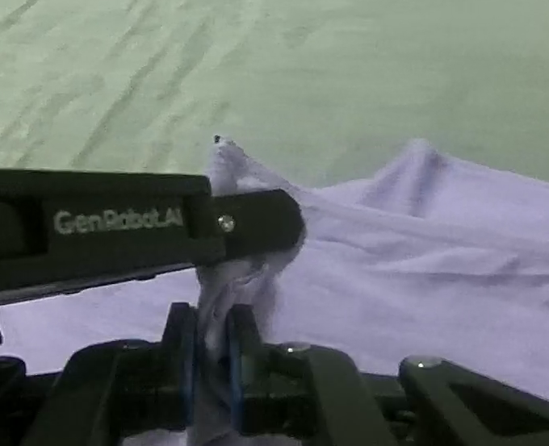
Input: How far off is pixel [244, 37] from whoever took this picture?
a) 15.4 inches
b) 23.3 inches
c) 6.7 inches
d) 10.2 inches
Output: a
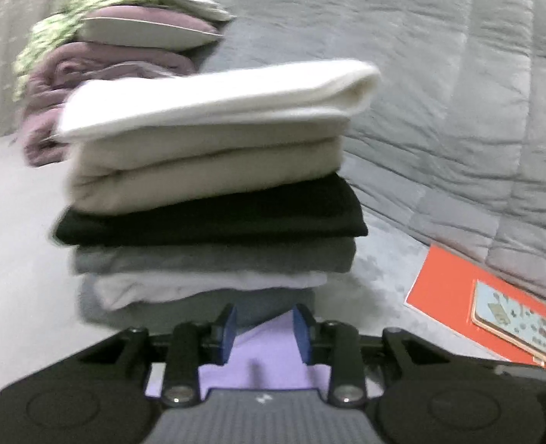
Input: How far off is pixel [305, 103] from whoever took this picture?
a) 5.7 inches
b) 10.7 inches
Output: a
